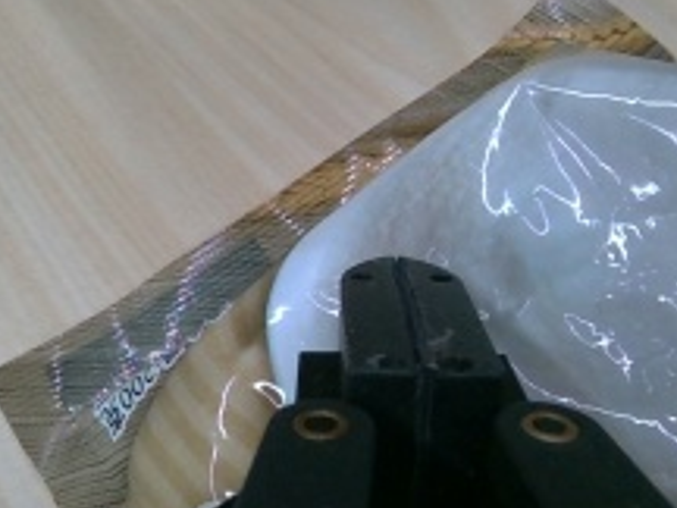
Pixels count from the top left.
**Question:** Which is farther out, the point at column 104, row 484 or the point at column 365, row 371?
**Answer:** point at column 104, row 484

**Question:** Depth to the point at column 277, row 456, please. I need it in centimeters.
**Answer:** 6.5

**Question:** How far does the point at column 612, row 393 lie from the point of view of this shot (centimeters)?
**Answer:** 10.7

